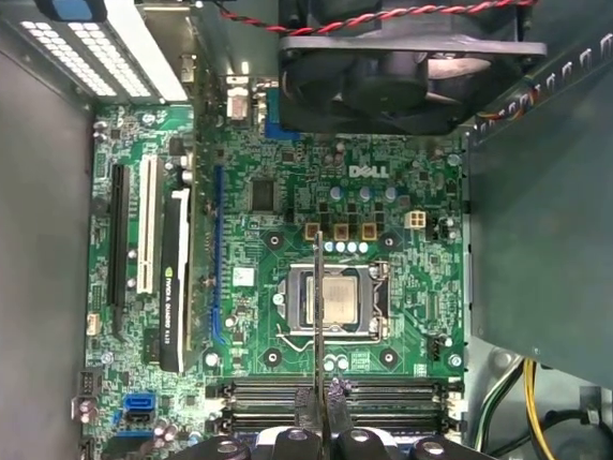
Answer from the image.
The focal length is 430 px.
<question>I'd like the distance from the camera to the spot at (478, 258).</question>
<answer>28.1 centimeters</answer>
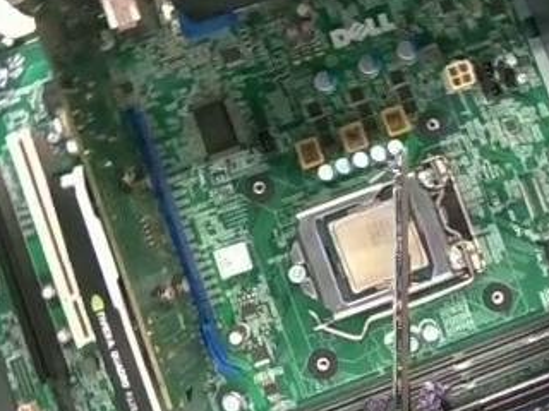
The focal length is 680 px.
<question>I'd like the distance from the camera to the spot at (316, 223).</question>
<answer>27.1 centimeters</answer>
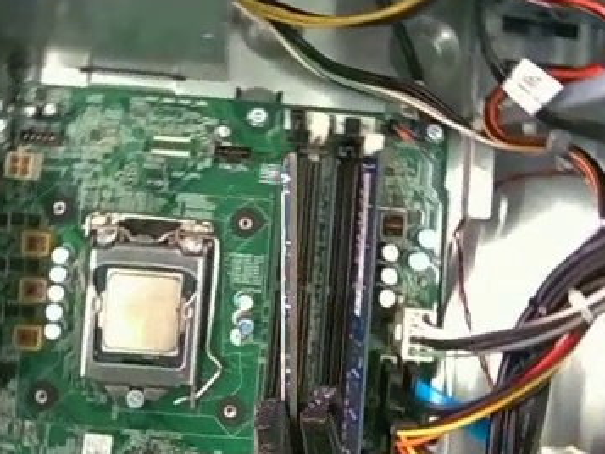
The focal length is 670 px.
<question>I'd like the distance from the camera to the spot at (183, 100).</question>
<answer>26.7 centimeters</answer>
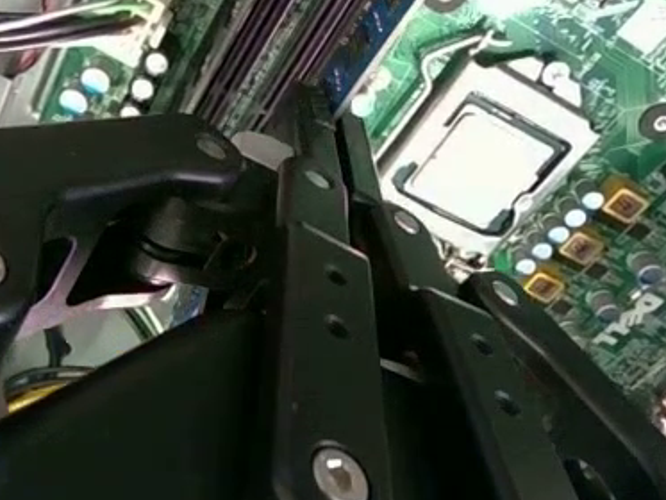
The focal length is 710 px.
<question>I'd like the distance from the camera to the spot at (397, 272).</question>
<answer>11.6 centimeters</answer>
